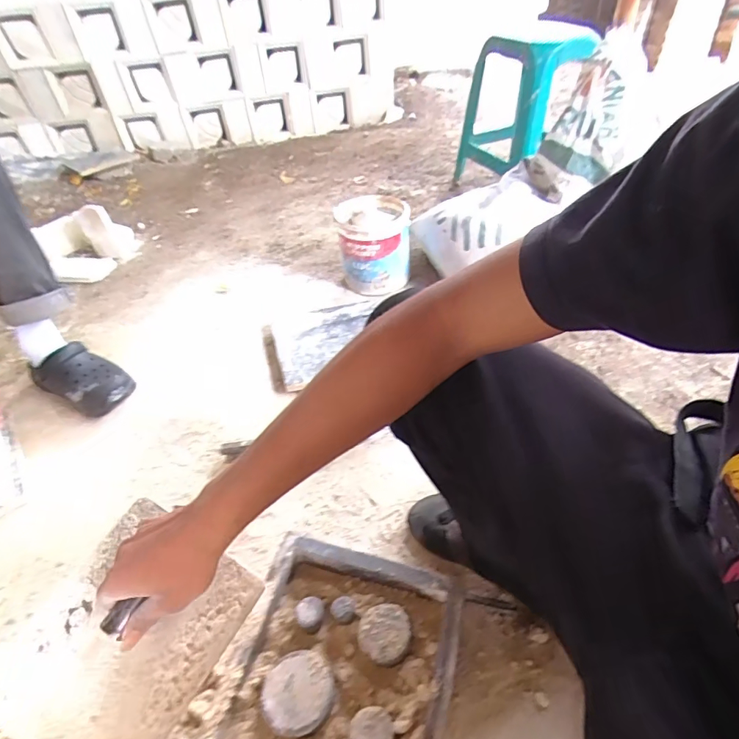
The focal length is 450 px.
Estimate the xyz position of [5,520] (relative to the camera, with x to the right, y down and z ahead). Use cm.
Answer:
(-58.1, 24.1, 74.0)

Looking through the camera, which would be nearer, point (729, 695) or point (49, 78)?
point (729, 695)

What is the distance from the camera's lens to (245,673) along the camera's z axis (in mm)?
495

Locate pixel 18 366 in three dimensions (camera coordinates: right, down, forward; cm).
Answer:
(-75.8, -0.6, 100.4)

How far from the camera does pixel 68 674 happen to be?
0.413 m

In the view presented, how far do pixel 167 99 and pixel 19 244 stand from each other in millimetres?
1288

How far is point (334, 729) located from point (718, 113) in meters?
0.608

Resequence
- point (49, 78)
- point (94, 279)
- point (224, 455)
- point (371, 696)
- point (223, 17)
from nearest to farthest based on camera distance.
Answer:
point (371, 696), point (224, 455), point (94, 279), point (223, 17), point (49, 78)

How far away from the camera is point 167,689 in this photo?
0.413 m

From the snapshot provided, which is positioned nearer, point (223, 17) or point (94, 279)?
point (94, 279)

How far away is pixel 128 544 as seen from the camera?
1.246 feet

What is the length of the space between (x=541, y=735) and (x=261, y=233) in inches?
52.66

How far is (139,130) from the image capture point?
5.877ft

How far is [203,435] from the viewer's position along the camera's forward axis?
0.866 metres

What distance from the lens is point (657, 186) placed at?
9.66 inches

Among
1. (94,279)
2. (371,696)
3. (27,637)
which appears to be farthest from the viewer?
(94,279)

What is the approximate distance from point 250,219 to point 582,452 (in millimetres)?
1365

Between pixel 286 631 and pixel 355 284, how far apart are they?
0.802 metres

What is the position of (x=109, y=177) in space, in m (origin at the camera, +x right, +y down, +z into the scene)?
(-0.924, -0.684, 1.648)

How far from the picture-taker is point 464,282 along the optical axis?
1.136 feet

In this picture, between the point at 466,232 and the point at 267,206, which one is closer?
the point at 466,232

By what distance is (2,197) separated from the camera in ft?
2.305

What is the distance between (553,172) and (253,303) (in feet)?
2.538
